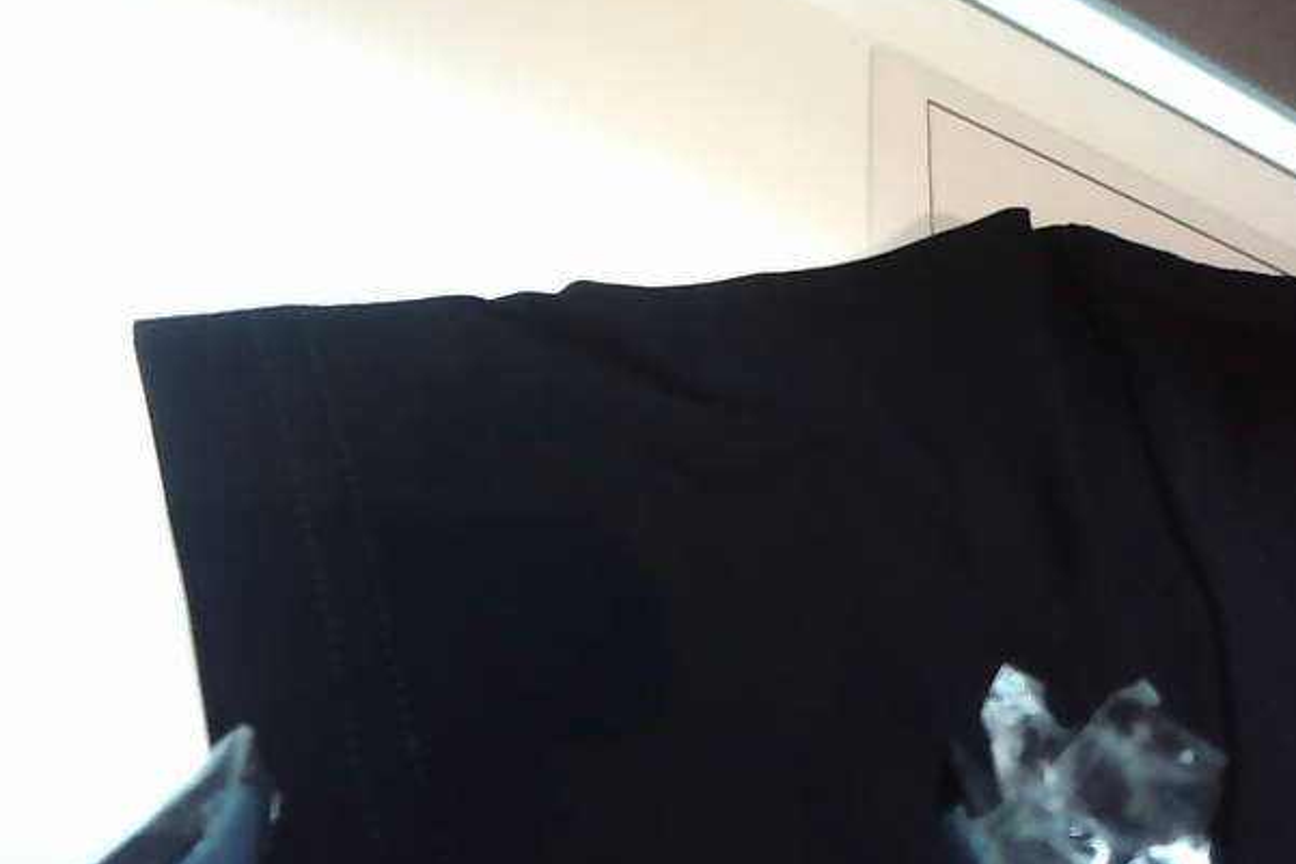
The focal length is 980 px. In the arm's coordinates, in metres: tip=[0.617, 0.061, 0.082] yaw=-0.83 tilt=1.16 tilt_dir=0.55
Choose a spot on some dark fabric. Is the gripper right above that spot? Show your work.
Dark fabric: pixel (602, 593)
Spot straight below the gripper: (508, 839)
Offset right in the image ~ 0.008 m
Offset up in the image ~ 0.032 m
Image right, in the arm's axes = (cos(yaw), sin(yaw)) = (cos(-0.83), sin(-0.83)) = (0.675, -0.738)
Image up, in the arm's axes = (-sin(yaw), cos(yaw)) = (0.738, 0.675)
Move = offset right * image right + offset up * image up = 0.008 * (0.675, -0.738) + 0.032 * (0.738, 0.675) = (0.029, 0.016) m
Target = tip + move = (0.617, 0.061) + (0.029, 0.016) = (0.646, 0.077) m
Length of the move = sqrt(0.029**2 + 0.016**2) = 0.033 m
Lined up (within 0.02 m)? 0.033 >= 0.02, so no
